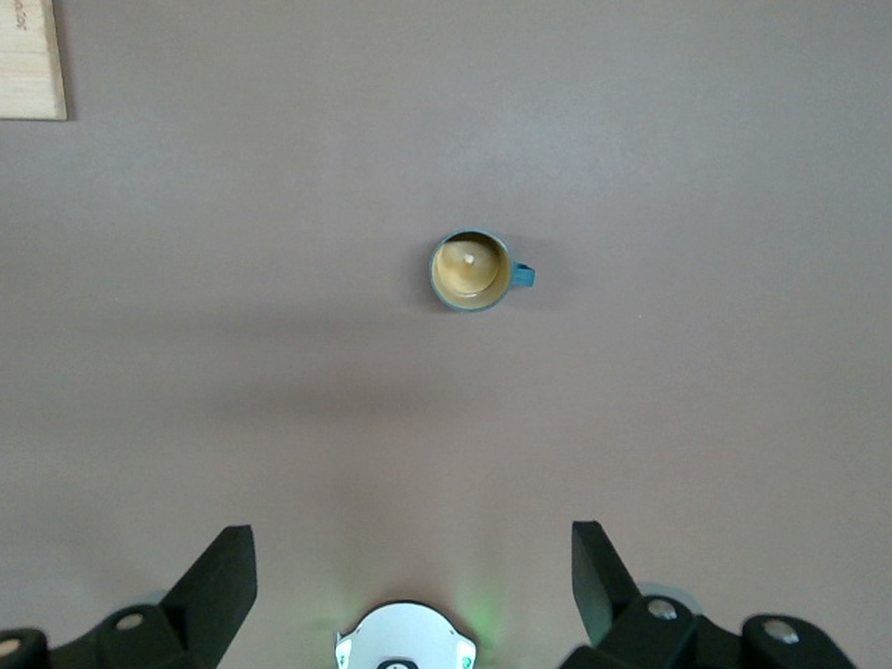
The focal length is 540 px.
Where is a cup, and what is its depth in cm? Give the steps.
Position in the image: (475, 272)
Endpoints: (458, 231), (495, 303)
Size in pixels = √((495 − 458)² + (303 − 231)²) = 81 px
Physical size ≈ 9.1 cm
Distance = focal length × physical size ÷ size in pixels = 540 × 9.1 ÷ 81 = 60.7 cm
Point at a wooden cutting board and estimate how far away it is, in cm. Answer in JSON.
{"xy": [32, 94], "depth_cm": 57.5}
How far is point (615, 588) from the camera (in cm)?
11.5
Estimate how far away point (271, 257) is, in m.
0.621
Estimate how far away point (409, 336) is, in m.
0.639
